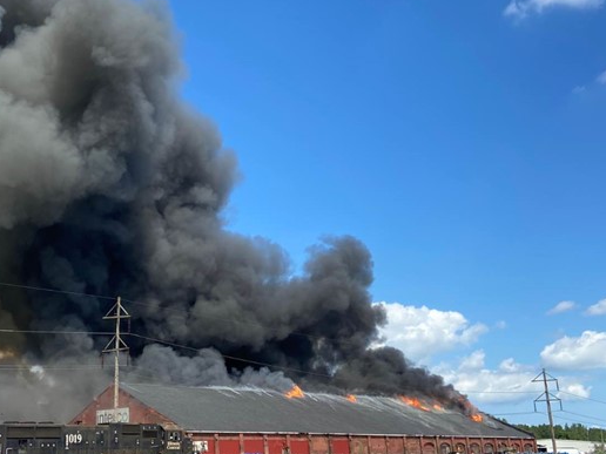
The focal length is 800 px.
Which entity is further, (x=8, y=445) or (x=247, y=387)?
(x=247, y=387)

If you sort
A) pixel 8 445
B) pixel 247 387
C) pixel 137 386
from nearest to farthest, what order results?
pixel 8 445 → pixel 137 386 → pixel 247 387

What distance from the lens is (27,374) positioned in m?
59.3

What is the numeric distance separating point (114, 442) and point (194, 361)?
1390 inches

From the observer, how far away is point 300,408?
65629 millimetres

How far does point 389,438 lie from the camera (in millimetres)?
68146

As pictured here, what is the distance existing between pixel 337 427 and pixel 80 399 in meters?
20.4

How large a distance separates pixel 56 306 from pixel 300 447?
847 inches

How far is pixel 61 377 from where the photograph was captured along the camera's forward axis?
198 feet

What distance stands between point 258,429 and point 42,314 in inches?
760

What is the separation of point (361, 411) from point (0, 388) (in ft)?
105

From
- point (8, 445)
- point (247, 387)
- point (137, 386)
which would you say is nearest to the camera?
point (8, 445)

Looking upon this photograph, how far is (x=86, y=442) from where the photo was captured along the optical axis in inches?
1398

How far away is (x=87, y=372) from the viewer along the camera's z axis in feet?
202

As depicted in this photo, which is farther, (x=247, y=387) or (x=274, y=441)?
(x=247, y=387)

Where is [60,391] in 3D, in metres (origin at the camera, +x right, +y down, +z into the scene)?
(-18.77, 12.87, 59.90)

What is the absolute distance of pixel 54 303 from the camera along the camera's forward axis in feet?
200

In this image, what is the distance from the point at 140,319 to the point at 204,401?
15.3 meters

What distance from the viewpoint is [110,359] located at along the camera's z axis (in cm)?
6495

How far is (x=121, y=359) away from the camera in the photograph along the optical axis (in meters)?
65.3

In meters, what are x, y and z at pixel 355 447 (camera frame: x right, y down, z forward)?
(3.95, 17.37, 63.63)

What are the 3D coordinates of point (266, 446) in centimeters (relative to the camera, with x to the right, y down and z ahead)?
(-263, 1533, 5557)
